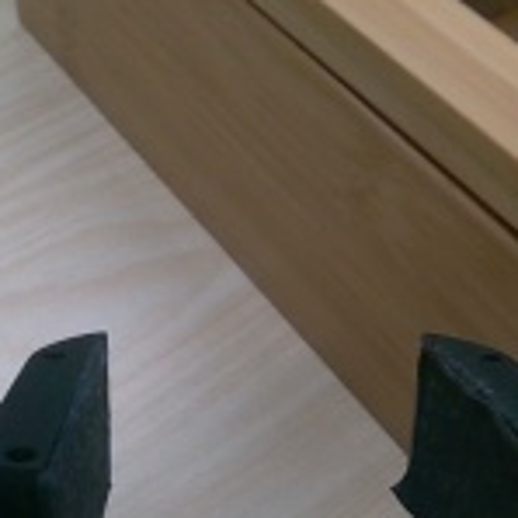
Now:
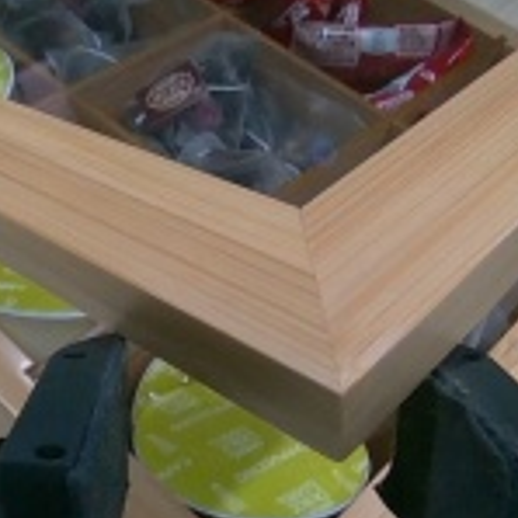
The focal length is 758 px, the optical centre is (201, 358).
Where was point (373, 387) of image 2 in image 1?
moved
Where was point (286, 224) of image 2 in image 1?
moved
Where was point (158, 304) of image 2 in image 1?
moved
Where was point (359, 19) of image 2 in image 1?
out of view
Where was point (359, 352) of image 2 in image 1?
moved
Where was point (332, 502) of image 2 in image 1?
out of view
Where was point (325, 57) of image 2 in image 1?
out of view
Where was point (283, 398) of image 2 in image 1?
on the gripper
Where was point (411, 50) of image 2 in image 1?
out of view
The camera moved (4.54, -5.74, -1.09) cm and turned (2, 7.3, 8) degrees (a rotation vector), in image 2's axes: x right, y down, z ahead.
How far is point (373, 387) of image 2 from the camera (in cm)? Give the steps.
Same point in image 1: it moved, so can't triangulate
Depth by eye ≈ 7.8 cm
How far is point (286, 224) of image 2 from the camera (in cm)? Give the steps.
Same point in image 1: it moved, so can't triangulate
Depth by eye ≈ 9.0 cm
